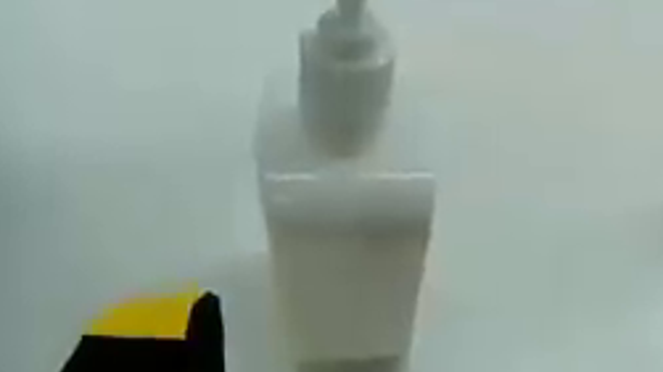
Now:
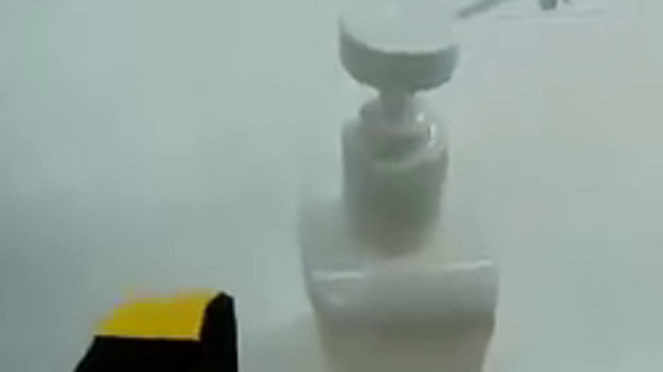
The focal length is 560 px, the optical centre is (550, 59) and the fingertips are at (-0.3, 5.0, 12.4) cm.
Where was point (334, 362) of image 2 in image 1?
[282, 270]
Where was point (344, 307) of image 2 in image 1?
[294, 207]
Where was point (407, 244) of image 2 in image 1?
[356, 146]
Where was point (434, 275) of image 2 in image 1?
[379, 181]
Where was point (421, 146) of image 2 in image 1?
[373, 50]
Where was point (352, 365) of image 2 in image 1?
[299, 273]
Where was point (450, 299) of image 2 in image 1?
[392, 206]
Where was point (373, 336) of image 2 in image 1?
[319, 238]
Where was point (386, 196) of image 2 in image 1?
[339, 99]
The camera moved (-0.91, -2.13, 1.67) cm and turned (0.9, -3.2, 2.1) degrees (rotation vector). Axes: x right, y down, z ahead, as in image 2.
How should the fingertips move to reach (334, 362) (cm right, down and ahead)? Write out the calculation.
In image 1: (282, 270)
Lens distortion: too large to triangulate
Depth ~ 15.8 cm
Right of the camera ~ -7.3 cm
Down from the camera ~ 10.2 cm
From the fingertips = (right, down, depth) - fingertips = (-7.3, 10.2, 15.8) - (-0.3, 5.0, 12.4) = (-7.0, 5.2, 3.4) cm
Between the fingers? no
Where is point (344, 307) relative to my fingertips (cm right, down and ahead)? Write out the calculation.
In image 1: (294, 207)
Lens distortion: too large to triangulate
Depth ~ 14.6 cm
Right of the camera ~ -6.1 cm
Down from the camera ~ 7.4 cm
From the fingertips = (right, down, depth) - fingertips = (-6.1, 7.4, 14.6) - (-0.3, 5.0, 12.4) = (-5.8, 2.4, 2.2) cm
Between the fingers? no
